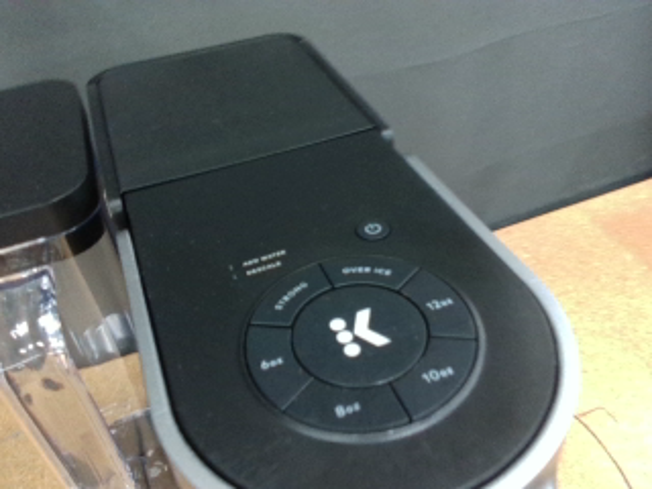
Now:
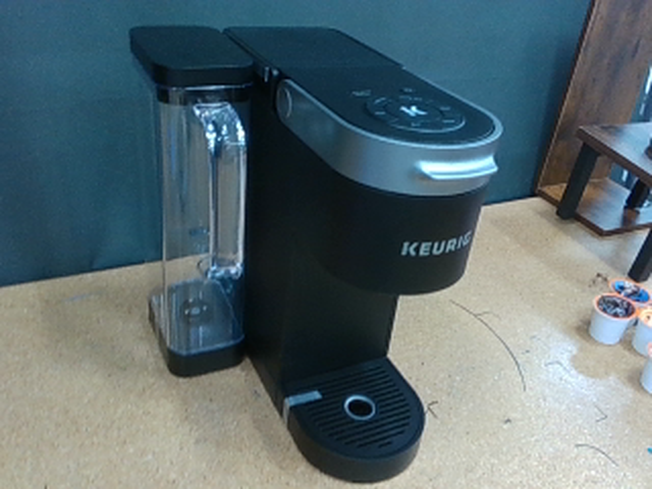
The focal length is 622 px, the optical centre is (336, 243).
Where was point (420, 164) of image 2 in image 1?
out of view
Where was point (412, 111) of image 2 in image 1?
[355, 334]
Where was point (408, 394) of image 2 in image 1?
out of view
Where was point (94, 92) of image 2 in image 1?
out of view
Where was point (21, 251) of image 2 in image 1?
out of view
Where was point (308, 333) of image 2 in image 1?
out of view
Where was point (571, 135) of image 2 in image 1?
out of view
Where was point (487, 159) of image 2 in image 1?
out of view
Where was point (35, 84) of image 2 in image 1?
out of view
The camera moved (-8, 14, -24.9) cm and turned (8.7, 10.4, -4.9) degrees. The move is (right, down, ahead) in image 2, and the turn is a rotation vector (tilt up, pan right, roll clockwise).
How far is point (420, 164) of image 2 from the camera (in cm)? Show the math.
Match in image 1: out of view, so can't triangulate
Depth ≈ 37.4 cm
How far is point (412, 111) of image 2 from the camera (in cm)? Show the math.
Match in image 1: (355, 334)
Lens distortion: small
Without the rotation = (355, 334) rotated by (-8.7, -10.4, 4.9) degrees = (227, 432)
Disparity in y = 432 - 111 = 321 px
Pixels from centre = 432 - 243 = 189 px
Depth = (focal length * move down - pixels from centre * move ahead) / disparity = (622 * 14 - 189 * (-24.9)) / 321 = (8708 - (-4706.1)) / 321 = 13414.1 / 321 = 41.8 cm
